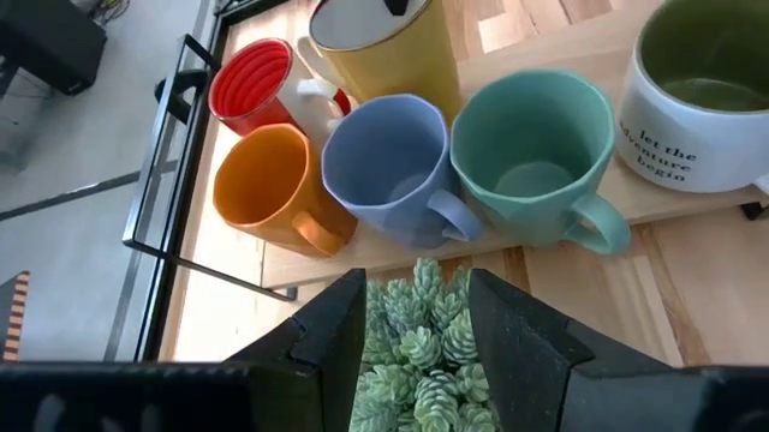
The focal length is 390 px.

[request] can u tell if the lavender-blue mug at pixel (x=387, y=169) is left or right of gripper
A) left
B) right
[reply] A
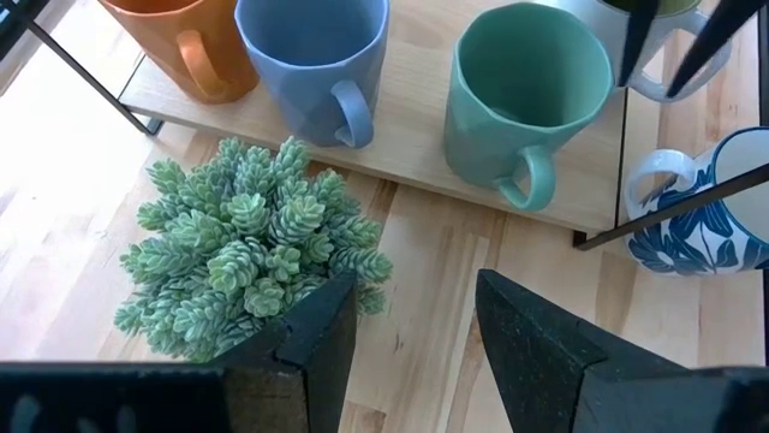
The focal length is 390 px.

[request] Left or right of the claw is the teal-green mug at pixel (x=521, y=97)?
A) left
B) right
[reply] B
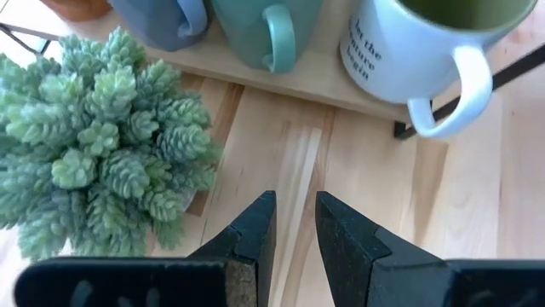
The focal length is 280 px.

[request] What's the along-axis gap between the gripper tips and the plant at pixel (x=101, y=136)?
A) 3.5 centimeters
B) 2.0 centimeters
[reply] A
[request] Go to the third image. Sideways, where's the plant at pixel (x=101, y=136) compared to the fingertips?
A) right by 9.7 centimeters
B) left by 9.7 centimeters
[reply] B
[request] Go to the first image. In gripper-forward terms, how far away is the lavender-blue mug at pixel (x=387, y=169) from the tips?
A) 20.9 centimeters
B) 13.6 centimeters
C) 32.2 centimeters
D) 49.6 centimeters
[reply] A
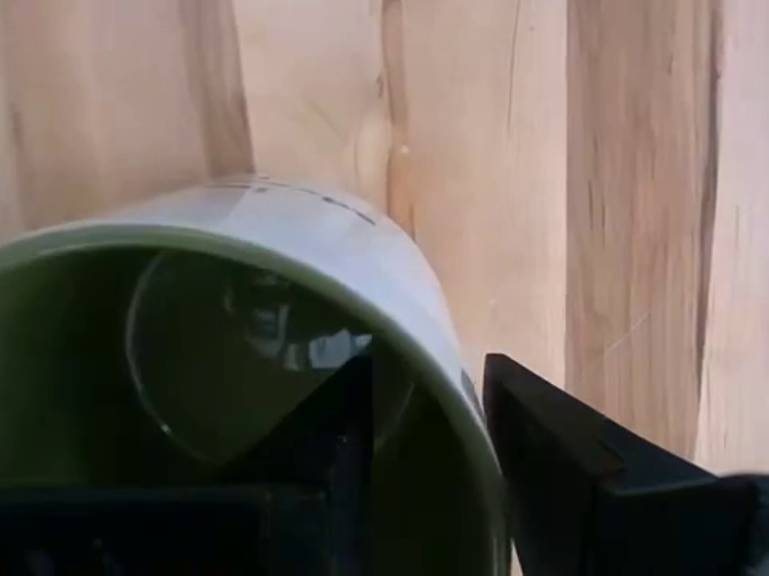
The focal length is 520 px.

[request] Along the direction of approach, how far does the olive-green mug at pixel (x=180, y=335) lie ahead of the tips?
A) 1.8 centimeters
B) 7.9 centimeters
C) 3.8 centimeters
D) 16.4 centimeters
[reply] C
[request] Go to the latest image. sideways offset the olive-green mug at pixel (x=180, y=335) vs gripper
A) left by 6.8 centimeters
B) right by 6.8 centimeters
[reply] A
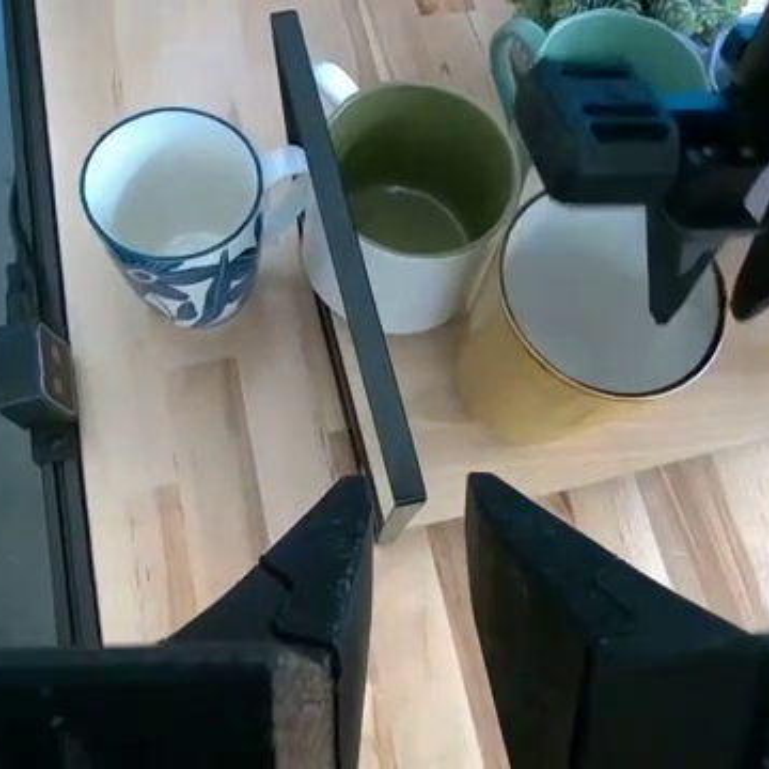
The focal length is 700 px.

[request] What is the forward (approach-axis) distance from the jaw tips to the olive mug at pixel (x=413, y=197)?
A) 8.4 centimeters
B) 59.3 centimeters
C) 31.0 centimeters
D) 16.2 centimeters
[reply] C
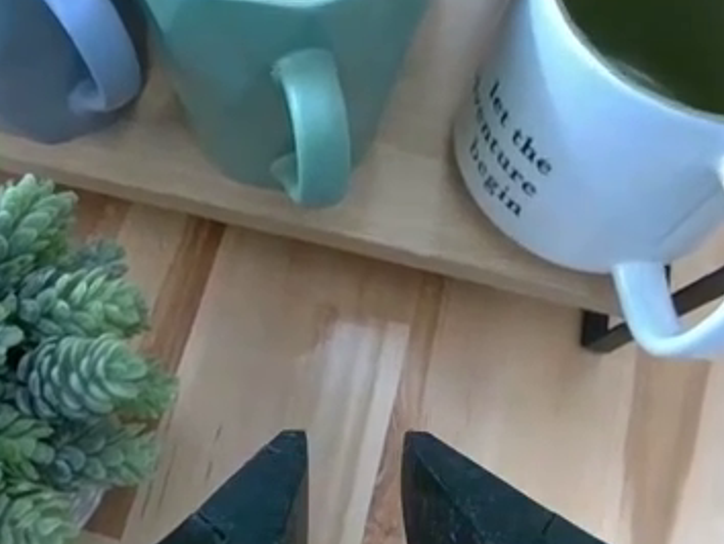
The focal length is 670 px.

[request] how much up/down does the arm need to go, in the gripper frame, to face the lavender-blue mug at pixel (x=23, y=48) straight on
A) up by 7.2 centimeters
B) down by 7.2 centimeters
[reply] A
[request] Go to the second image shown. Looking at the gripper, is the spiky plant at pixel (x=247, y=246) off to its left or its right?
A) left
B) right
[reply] A
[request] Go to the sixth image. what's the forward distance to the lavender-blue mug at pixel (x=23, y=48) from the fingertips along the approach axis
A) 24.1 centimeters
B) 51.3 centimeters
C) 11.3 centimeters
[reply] C
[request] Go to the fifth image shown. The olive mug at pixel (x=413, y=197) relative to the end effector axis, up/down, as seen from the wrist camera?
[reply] Up by 1.8 centimeters
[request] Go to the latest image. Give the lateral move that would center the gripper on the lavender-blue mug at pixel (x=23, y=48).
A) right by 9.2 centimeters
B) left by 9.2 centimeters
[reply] B
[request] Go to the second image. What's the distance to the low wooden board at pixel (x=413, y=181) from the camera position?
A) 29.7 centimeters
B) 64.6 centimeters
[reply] A
